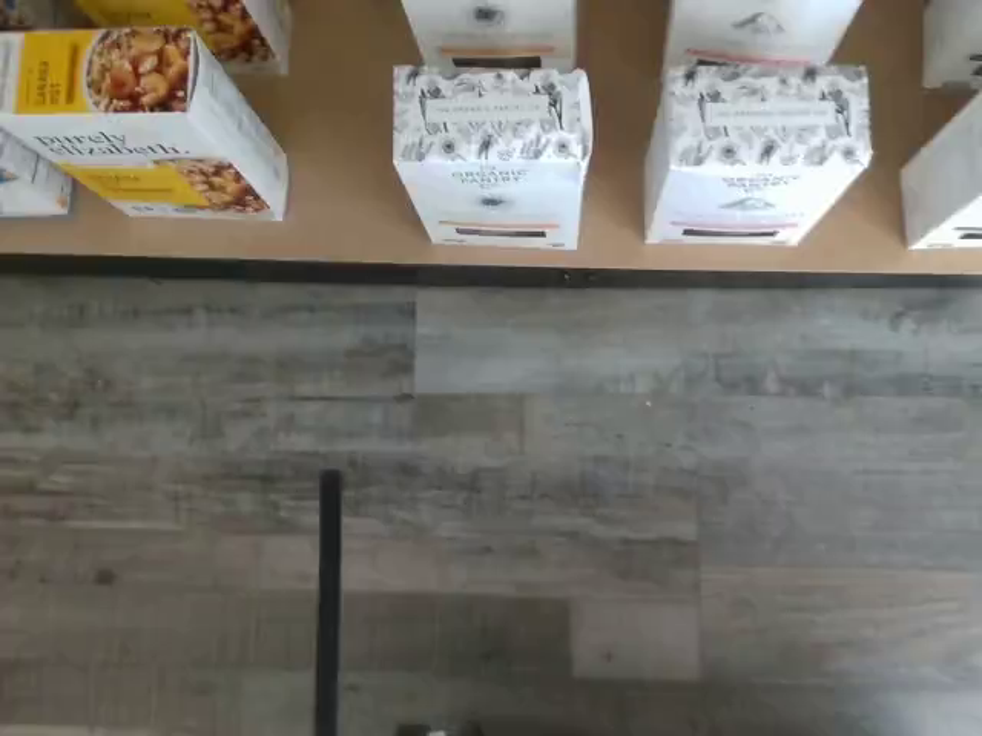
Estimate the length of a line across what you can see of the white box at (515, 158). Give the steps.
Physical size ≈ 12.1 cm
Edge pixels: (394, 156), (587, 160)
Size in the image = sqrt((587 - 394)^2 + (160 - 156)^2) = 193 px
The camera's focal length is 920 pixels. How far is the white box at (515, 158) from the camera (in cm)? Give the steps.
Distance from the camera = focal length * physical size / size in the image = 920 * 12.1 / 193 = 57.7 cm
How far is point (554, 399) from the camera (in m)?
0.807
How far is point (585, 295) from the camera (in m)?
0.820
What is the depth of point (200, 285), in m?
0.843
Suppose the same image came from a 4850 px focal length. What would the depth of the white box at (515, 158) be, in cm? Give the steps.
Distance from the camera = focal length * physical size / size in the image = 4850 * 12.1 / 193 = 304.1 cm
